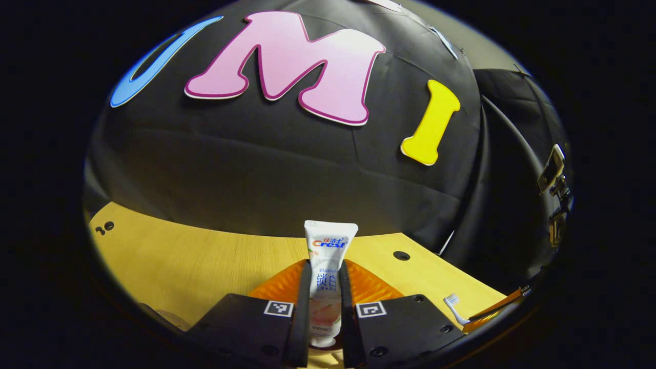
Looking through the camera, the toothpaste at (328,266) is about 5 in away.
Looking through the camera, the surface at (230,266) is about 10 in away.
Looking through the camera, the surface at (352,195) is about 15 in away.
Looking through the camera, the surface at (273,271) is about 11 in away.
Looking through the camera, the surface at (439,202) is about 22 in away.
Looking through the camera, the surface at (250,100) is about 9 in away.
